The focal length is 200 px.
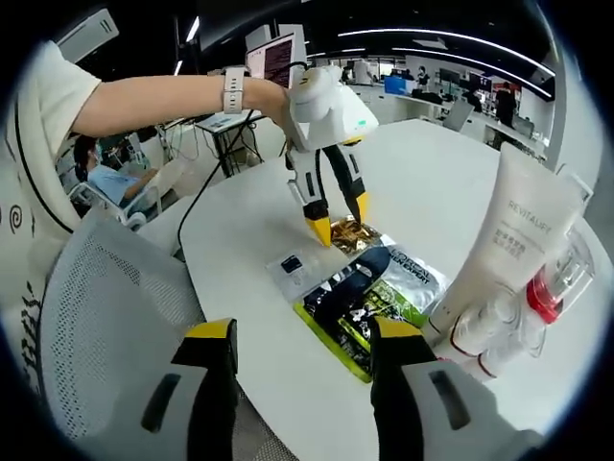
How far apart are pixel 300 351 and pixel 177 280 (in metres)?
0.194

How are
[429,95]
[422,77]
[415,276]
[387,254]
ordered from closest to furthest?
[415,276] → [387,254] → [429,95] → [422,77]

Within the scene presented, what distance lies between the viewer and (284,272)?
248 millimetres

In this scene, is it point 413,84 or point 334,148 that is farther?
point 413,84

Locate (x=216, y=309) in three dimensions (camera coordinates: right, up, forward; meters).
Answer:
(-0.106, -0.095, 0.215)

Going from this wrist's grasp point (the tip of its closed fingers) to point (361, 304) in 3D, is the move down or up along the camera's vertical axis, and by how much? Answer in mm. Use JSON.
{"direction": "down", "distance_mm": 23}

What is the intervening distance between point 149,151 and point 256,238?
201.9 centimetres

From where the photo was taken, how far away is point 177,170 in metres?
1.351

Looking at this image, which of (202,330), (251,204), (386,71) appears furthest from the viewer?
(386,71)

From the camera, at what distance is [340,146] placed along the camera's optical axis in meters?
0.224

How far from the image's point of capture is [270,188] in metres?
0.405

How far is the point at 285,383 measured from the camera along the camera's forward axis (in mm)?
149

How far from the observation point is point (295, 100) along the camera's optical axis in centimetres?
14.1

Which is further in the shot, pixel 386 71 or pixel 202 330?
pixel 386 71

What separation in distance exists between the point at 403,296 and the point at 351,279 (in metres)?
0.065

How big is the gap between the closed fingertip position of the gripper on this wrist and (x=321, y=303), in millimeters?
85

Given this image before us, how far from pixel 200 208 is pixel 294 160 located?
0.902 feet

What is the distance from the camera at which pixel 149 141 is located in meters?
1.414

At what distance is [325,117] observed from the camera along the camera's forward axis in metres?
0.150

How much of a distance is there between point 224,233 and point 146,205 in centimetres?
116.7

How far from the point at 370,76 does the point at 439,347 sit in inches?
177.20

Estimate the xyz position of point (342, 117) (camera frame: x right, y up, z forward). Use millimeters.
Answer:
(31, 93, 146)

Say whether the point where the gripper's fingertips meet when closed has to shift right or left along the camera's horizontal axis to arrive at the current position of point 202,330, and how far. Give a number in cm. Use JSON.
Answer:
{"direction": "left", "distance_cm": 6.5}

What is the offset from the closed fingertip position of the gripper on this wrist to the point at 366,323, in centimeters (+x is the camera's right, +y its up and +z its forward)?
(5.2, -3.8, 5.6)

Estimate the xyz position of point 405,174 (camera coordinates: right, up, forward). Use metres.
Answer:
(0.226, 0.127, 0.400)

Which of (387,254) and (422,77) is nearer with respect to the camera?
(387,254)

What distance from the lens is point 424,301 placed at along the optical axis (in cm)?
18.9
